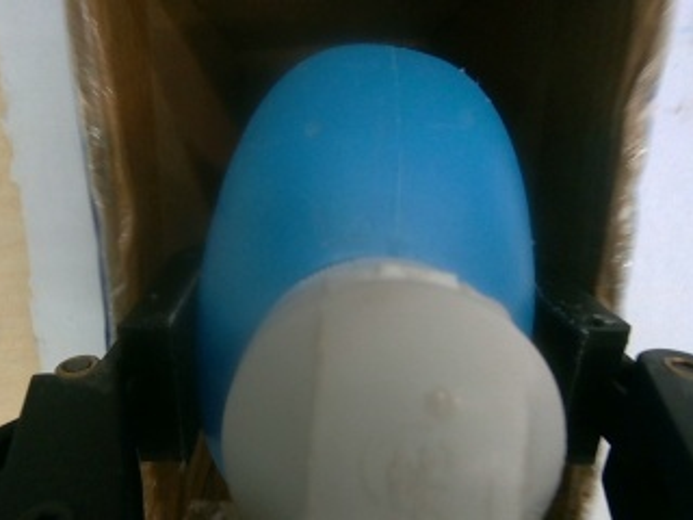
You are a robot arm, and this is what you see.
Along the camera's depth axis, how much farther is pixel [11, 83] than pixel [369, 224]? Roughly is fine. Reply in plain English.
Pixel [11, 83] is farther by 164 mm.
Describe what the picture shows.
A smooth, rounded blue object with a whitish end sits between two black gripper fingers, with an open brown box around it and pale surfaces on both sides.
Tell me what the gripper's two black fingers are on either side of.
A rounded blue and whitish object
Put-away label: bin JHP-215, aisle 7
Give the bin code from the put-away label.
JHP-215
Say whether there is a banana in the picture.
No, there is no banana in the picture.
